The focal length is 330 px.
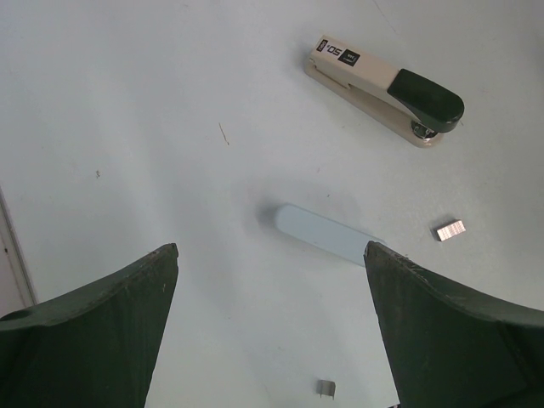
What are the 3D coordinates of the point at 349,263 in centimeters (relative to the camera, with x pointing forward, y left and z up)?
(32.8, -7.4, -5.6)

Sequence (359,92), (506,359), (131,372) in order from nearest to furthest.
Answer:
(506,359)
(131,372)
(359,92)

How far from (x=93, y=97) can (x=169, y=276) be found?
0.951 ft

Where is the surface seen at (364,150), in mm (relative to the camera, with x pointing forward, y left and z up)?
(332, -89, 56)

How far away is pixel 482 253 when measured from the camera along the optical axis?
32.4cm

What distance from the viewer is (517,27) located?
1.088 feet

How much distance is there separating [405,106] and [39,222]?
1.229ft

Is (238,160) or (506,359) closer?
(506,359)

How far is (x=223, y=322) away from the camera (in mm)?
330

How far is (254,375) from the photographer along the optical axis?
32.7cm

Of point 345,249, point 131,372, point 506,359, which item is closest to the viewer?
point 506,359

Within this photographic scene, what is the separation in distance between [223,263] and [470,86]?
0.31 metres

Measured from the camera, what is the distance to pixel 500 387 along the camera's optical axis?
0.06 metres

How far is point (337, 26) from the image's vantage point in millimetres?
338

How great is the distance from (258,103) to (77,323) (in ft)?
0.97

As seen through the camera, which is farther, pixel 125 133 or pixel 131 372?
pixel 125 133

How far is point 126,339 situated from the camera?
97mm

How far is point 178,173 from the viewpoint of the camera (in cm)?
33.6

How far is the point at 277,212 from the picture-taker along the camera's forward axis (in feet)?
1.02

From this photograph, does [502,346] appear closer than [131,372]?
Yes

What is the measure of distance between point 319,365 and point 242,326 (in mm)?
85

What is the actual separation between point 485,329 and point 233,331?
292 millimetres

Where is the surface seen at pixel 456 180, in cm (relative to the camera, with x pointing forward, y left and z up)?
(32.8, -18.0, 2.6)
